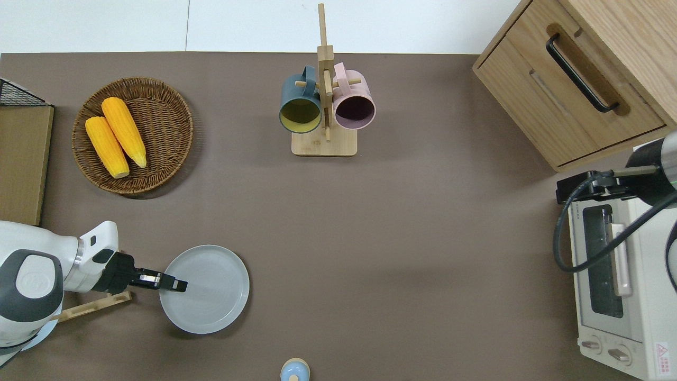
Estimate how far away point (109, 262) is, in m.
0.649
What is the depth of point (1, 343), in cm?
50.4
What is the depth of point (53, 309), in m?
0.525
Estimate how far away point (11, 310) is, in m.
0.481
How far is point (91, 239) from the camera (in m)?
0.623
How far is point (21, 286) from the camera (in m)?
0.498
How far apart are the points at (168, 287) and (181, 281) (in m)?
0.056
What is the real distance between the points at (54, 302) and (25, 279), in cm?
5.0
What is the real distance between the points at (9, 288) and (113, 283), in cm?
17.3
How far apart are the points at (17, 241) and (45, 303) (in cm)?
11.1
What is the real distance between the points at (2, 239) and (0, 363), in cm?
18.3
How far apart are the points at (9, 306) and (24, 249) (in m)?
0.090
